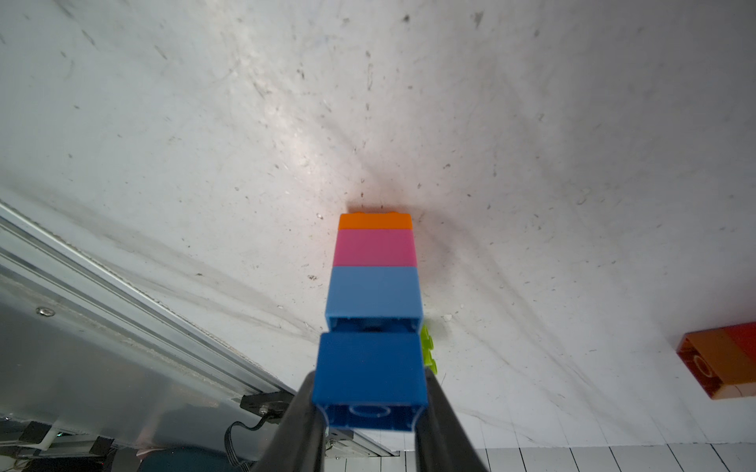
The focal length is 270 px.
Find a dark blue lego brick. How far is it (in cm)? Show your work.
Position in the image: (355, 377)
Opposite edges: (314, 381), (425, 381)
Apparent span = 425 − 314 = 111 px
Actual span ≈ 3.1 cm
Depth = focal length × actual span ÷ apparent span = 270 × 3.1 ÷ 111 = 7.5 cm
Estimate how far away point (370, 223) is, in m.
0.109
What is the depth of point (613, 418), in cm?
32.9
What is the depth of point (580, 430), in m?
0.374
